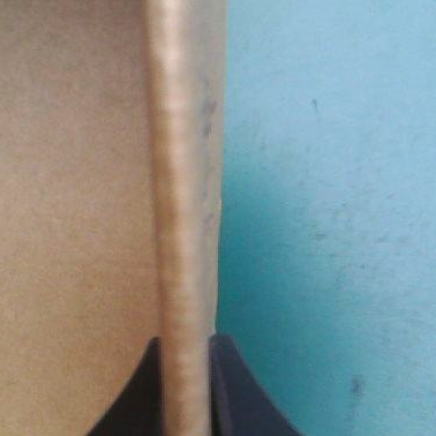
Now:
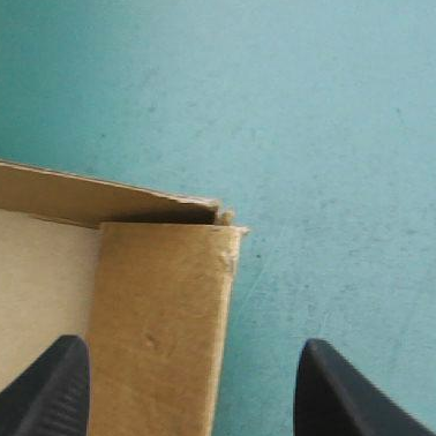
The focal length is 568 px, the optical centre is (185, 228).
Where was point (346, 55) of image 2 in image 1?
[257, 42]
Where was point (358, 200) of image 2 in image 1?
[263, 200]
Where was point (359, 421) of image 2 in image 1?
on the gripper
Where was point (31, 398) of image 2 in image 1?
on the gripper
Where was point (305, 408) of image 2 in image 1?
on the gripper
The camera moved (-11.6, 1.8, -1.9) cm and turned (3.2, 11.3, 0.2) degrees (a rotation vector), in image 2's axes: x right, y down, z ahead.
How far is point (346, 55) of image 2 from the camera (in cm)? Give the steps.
Match in image 1: (257, 42)
Lens distortion: small
Without the rotation = (257, 42) rotated by (-3.2, -11.3, -0.2) degrees = (144, 77)
Parallax in x = 144 - 346 = -202 px
Pixels from centre = 144 - 185 = -41 px
Depth = (focal length · move right - pixels from centre · move ahead) / parallax = (568 · (-11.6) - (-41) · (-1.9)) / (-202) = (-6588.8 - 77.9) / (-202) = -6666.7 / (-202) = 33.0 cm
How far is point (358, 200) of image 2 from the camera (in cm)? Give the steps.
Match in image 1: (263, 200)
Lens distortion: small
Without the rotation = (263, 200) rotated by (-3.2, -11.3, -0.2) degrees = (150, 232)
Parallax in x = 150 - 358 = -208 px
Pixels from centre = 150 - 185 = -35 px
Depth = (focal length · move right - pixels from centre · move ahead) / parallax = (568 · (-11.6) - (-35) · (-1.9)) / (-208) = (-6588.8 - 66.5) / (-208) = -6655.3 / (-208) = 32.0 cm
